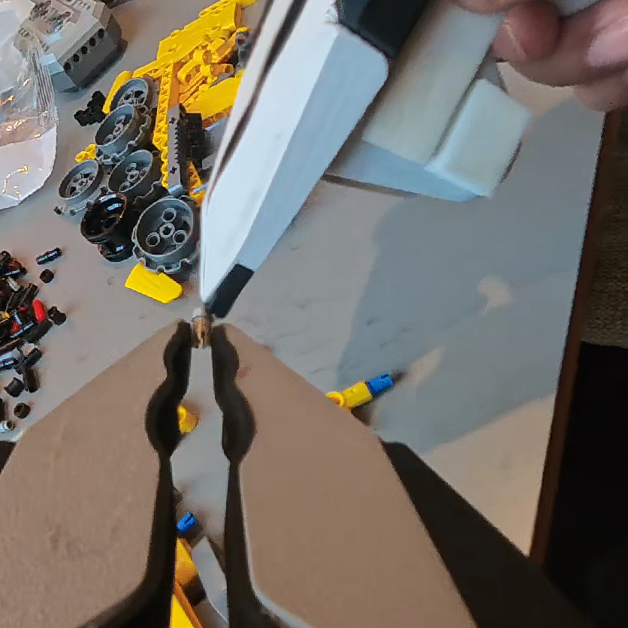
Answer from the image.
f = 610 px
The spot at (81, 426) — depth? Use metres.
0.091 metres
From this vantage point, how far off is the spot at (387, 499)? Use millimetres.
85 millimetres
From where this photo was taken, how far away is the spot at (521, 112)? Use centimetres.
14.8 centimetres
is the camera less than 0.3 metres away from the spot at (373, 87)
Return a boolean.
true
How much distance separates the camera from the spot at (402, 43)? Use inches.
4.8 inches
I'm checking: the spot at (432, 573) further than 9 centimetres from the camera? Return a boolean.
false
